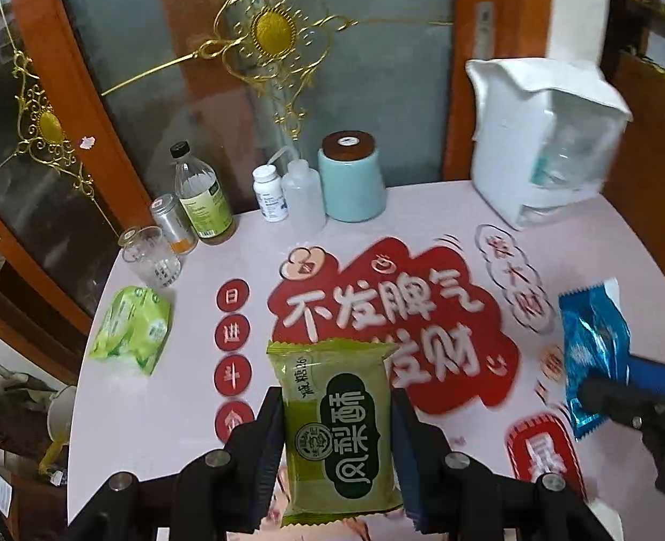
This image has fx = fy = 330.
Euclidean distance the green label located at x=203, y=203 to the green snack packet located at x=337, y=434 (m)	0.48
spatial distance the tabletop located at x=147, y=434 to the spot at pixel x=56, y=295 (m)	0.69
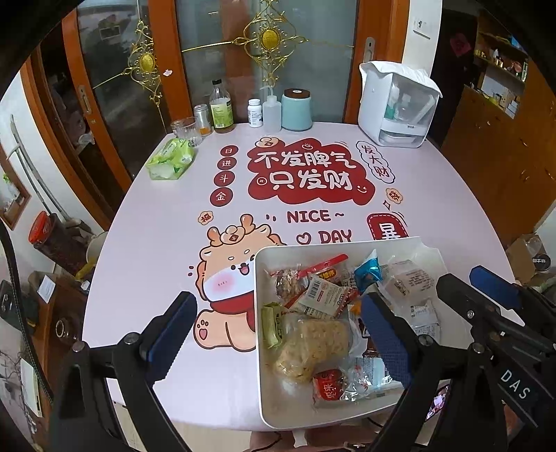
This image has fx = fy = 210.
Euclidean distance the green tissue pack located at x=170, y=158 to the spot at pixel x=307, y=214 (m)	0.40
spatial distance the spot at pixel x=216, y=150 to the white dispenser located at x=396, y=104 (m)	0.60
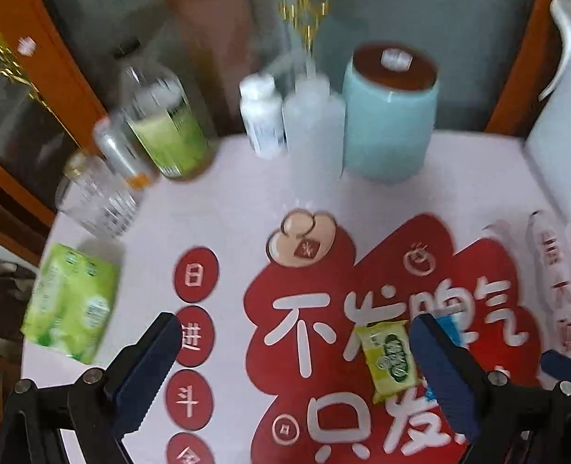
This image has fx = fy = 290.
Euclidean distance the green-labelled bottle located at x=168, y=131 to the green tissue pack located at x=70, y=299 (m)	0.21
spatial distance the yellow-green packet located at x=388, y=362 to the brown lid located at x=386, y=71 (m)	0.25
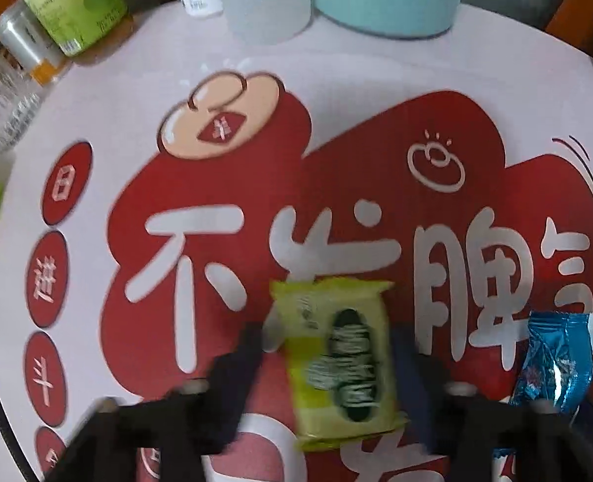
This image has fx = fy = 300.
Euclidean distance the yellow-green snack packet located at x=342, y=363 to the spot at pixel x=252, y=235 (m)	0.07
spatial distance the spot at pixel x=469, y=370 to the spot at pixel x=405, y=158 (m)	0.11
